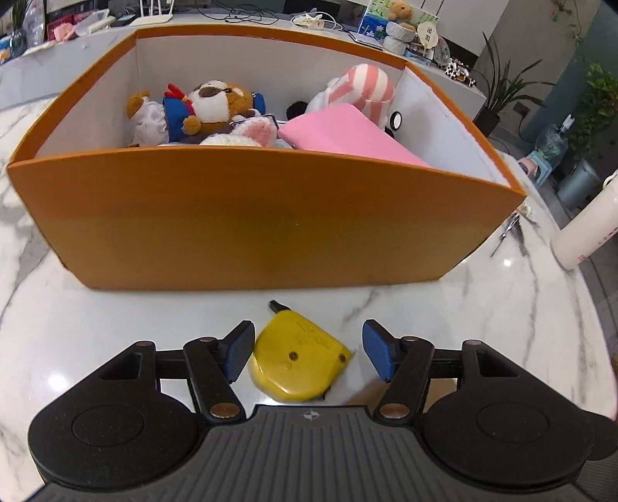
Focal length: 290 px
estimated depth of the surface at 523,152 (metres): 1.78
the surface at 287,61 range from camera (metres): 0.24
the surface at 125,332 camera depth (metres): 0.16
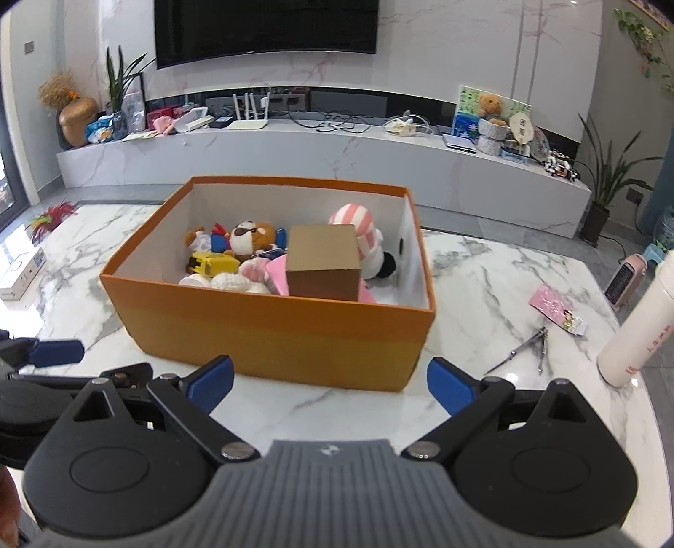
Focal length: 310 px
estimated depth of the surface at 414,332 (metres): 0.23
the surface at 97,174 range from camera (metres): 1.60
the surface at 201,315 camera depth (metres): 0.24
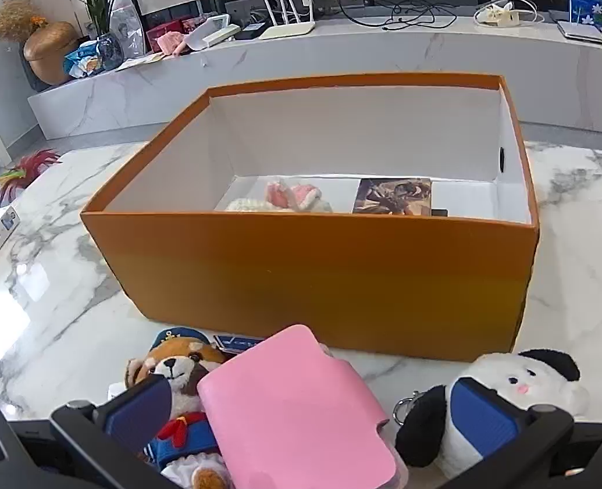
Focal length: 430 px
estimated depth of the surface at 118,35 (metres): 1.81
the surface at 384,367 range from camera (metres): 0.28
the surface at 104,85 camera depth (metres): 1.83
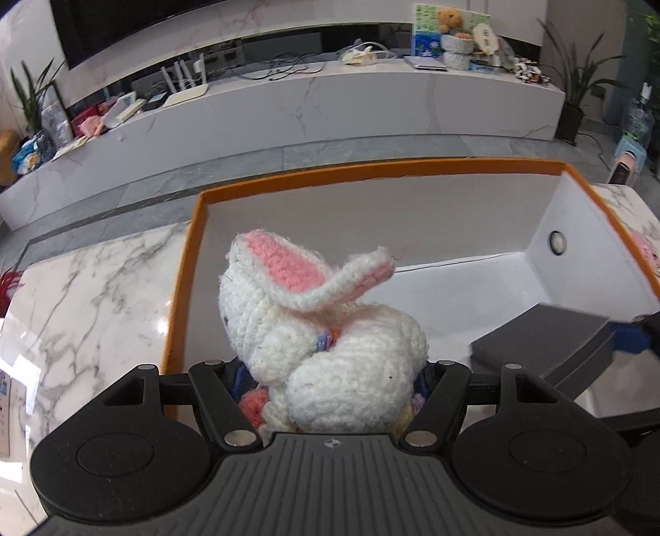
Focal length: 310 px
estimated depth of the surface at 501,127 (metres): 1.20
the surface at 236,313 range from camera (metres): 0.11
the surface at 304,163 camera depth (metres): 1.14
